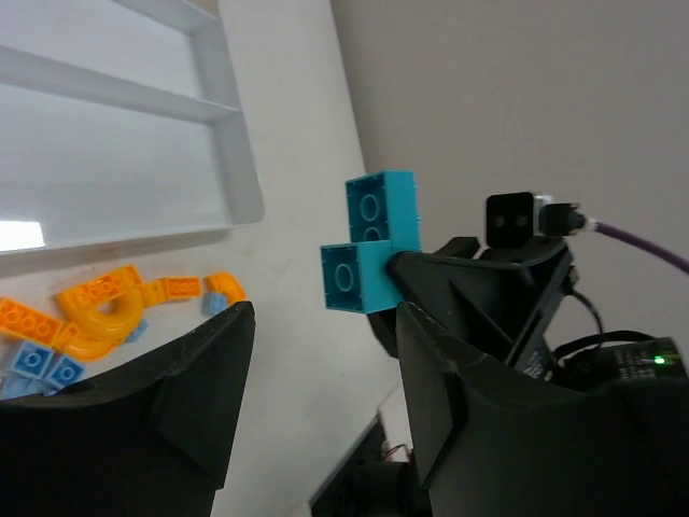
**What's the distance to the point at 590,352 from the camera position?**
26.7 cm from the camera.

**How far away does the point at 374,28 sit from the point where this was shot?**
Close to 71.5 cm.

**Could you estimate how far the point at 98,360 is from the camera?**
That's 25.3 cm.

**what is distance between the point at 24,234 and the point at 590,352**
34.2 cm

